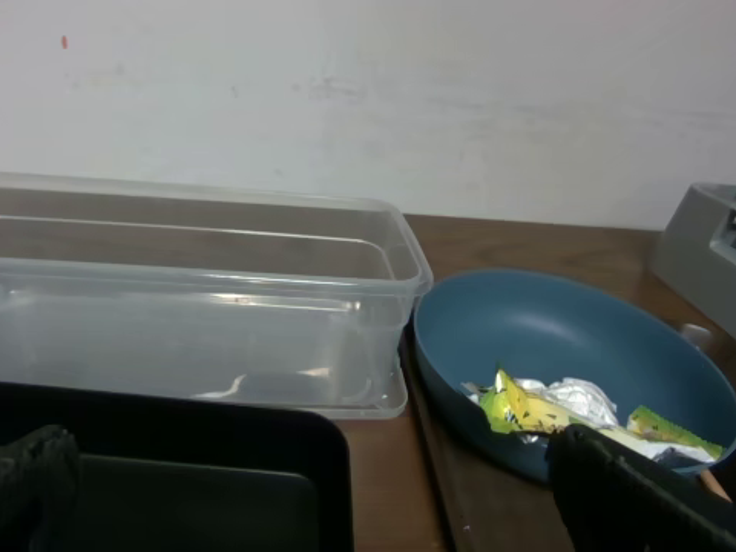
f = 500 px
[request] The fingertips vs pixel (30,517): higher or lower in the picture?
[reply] higher
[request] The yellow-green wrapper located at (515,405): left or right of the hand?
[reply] right
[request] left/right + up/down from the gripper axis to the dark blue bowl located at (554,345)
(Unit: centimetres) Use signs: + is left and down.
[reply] -19.4, 15.2
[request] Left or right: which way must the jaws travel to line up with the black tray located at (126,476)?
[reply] left
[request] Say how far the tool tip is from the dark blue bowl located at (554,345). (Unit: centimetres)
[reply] 36.1
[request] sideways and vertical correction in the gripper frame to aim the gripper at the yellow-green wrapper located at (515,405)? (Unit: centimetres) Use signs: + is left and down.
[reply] -10.9, 10.5
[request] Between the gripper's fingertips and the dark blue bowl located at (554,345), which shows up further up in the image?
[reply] the dark blue bowl located at (554,345)
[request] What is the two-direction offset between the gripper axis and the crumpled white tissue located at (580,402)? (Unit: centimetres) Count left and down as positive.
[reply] -16.4, 12.9
